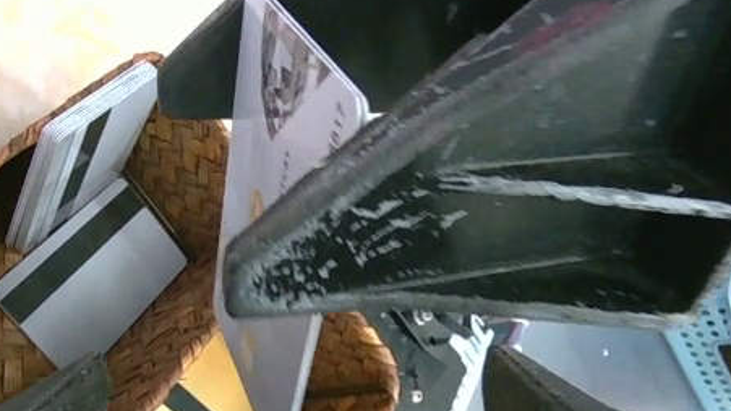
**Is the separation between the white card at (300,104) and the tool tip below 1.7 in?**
no

